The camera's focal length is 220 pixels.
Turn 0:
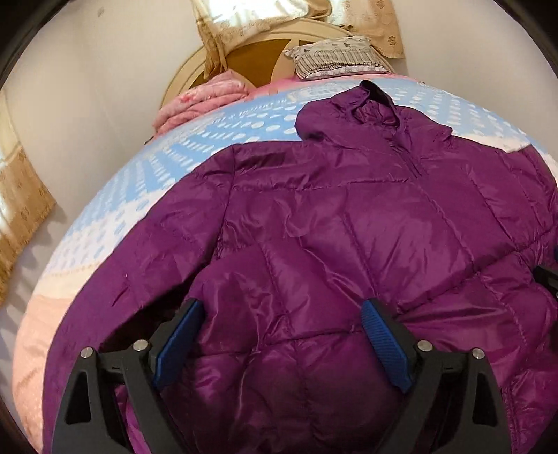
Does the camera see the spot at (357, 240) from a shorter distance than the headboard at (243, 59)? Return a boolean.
true
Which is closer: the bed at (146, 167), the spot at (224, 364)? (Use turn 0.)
spot at (224, 364)
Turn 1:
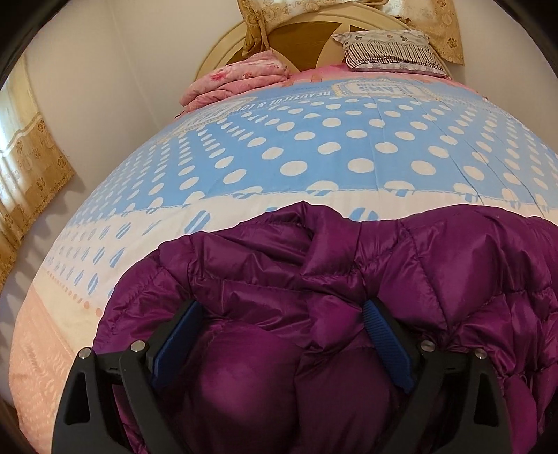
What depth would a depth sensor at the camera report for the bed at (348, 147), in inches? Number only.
8.8
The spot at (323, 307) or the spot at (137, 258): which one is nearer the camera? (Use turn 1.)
spot at (323, 307)
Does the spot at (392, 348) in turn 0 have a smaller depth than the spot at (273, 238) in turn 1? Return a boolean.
true
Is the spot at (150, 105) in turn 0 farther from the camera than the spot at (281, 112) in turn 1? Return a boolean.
true
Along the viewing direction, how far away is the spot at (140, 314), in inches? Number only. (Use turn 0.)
4.2
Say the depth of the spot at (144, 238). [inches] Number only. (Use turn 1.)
8.1
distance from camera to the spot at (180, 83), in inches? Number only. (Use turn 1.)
48.8
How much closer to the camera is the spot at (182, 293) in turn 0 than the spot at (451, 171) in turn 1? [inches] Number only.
1.5
